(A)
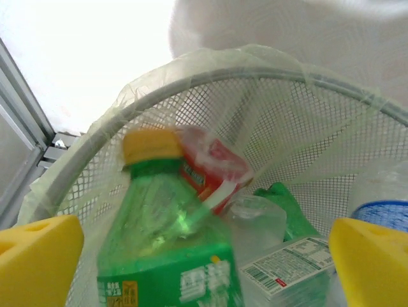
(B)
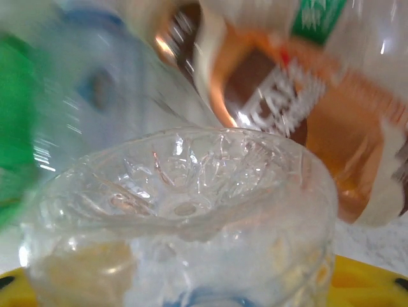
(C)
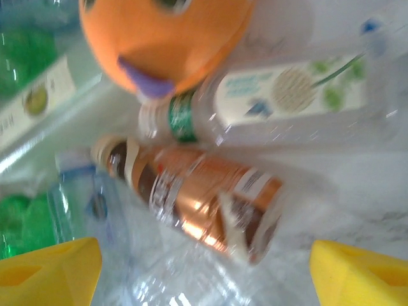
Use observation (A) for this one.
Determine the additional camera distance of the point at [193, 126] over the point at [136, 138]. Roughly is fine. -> The offset in depth of the point at [193, 126] relative to the point at [136, 138] is 3 centimetres.
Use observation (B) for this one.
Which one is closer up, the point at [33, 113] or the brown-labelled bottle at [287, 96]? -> When the point at [33, 113] and the brown-labelled bottle at [287, 96] are compared by distance to the camera, the closer is the brown-labelled bottle at [287, 96].
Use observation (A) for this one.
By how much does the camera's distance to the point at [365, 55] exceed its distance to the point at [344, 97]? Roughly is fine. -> Relative to the camera, the point at [365, 55] is deeper than the point at [344, 97] by 6 centimetres.
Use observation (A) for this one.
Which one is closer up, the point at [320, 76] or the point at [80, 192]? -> For the point at [320, 76] versus the point at [80, 192], closer to the camera is the point at [80, 192].
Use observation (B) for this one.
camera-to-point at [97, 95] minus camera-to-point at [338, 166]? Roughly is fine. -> Compared with the point at [338, 166], the point at [97, 95] is farther from the lens by 7 centimetres.
